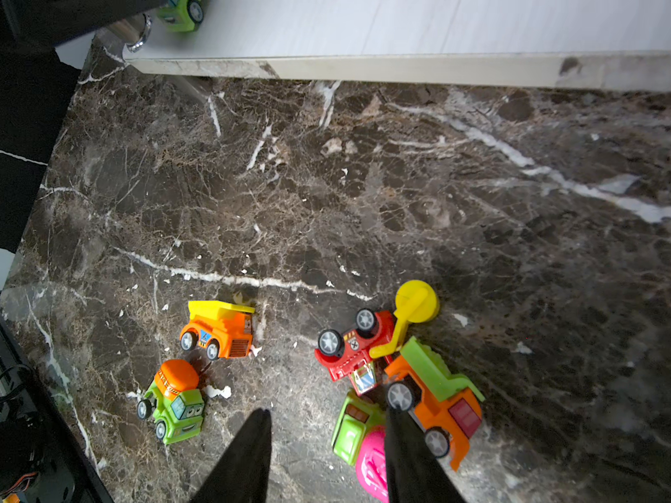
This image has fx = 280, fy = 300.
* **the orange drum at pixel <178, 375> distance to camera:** 208 millimeters
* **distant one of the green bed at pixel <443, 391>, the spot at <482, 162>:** the spot at <482, 162>
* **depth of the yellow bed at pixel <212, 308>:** 193 millimeters
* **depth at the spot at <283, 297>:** 203 millimeters
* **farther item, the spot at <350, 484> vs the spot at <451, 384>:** the spot at <350, 484>
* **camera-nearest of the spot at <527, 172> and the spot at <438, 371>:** the spot at <438, 371>
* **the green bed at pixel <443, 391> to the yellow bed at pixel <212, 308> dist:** 151 millimeters
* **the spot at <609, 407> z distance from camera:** 126 millimeters
